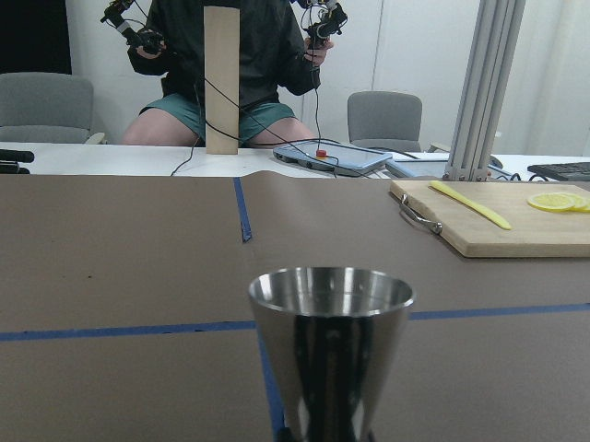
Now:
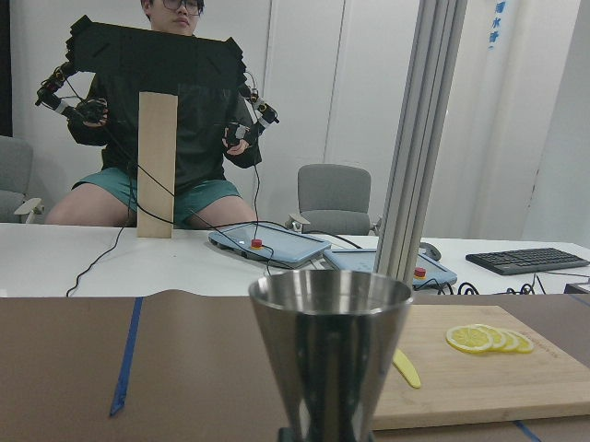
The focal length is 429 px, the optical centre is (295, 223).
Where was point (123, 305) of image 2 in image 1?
[224, 181]
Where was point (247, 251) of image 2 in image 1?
[313, 161]
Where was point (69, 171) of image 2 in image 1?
[126, 109]
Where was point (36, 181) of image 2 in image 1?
[97, 119]
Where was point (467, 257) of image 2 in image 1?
[529, 168]
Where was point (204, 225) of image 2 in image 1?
[264, 146]
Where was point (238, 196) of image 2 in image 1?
[295, 118]
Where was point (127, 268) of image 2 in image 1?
[205, 175]
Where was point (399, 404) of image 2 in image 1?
[494, 238]
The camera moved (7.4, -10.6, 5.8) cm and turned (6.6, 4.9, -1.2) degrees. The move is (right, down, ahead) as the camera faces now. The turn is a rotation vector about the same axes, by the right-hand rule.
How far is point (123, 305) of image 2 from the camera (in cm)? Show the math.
Match in image 1: (224, 181)
Lens distortion: small
Corrected for the turn = (224, 181) rotated by (-6.6, -4.9, 1.2) degrees = (186, 228)
Disparity in y = 228 − 305 = -77 px
Pixels from centre = 228 − 223 = 5 px
Depth = (focal length × move down − pixels from centre × move ahead) ÷ disparity = (429 × (-10.6) − 5 × 5.8) ÷ (-77) = (-4547.4 − 29) ÷ (-77) = -4576.4 ÷ (-77) = 59.4 cm
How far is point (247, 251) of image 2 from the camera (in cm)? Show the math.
Match in image 1: (313, 161)
Lens distortion: small
Corrected for the turn = (313, 161) rotated by (-6.6, -4.9, 1.2) degrees = (277, 211)
Disparity in y = 211 − 251 = -40 px
Pixels from centre = 211 − 223 = -12 px
Depth = (focal length × move down − pixels from centre × move ahead) ÷ disparity = (429 × (-10.6) − (-12) × 5.8) ÷ (-40) = (-4547.4 − (-69.6)) ÷ (-40) = -4477.8 ÷ (-40) = 111.9 cm
